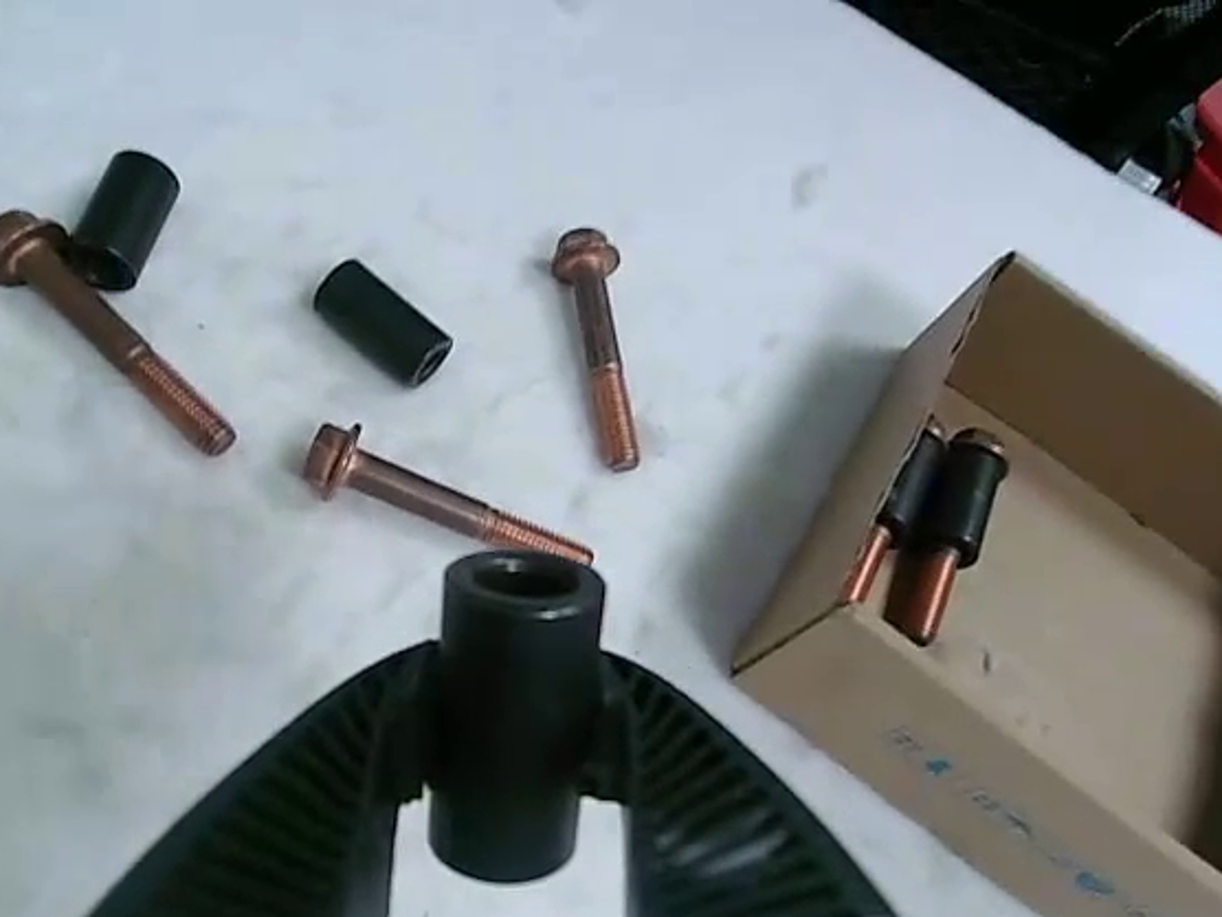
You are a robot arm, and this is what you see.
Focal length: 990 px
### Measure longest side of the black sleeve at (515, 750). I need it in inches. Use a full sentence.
Physically, the black sleeve at (515, 750) is about 1.7 in in length.

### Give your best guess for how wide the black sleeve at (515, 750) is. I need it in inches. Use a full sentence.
Width-wise, the black sleeve at (515, 750) comes in at 0.8 in.

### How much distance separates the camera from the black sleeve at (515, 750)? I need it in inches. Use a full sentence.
The black sleeve at (515, 750) sits 4.7 in from the camera.

